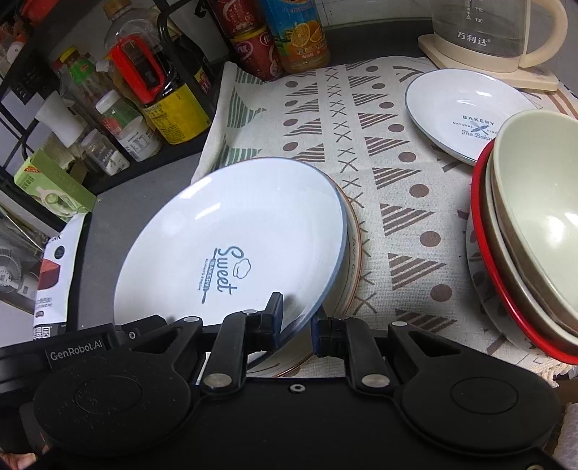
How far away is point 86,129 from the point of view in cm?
33.5

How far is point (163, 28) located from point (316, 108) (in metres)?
0.22

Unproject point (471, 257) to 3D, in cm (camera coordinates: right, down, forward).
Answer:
(13.8, 1.5, 18.1)

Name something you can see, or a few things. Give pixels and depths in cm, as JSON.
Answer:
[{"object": "cloth", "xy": [361, 119], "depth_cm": 29.2}]

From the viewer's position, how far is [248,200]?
215 mm

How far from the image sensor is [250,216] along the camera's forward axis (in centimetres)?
21.2

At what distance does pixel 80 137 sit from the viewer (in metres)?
0.33

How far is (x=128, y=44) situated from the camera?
0.681 feet

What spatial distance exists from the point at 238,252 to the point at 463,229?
0.621ft

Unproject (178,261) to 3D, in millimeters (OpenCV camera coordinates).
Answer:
(-101, 20, 212)

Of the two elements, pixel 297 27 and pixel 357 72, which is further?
pixel 357 72

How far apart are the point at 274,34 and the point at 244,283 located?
36.3 centimetres

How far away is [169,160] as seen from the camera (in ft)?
1.21

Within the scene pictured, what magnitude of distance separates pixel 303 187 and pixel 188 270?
115mm

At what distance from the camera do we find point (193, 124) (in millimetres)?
318

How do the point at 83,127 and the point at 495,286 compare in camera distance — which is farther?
the point at 83,127

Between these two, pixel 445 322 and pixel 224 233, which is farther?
pixel 224 233

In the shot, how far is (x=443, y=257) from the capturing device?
7.73 inches
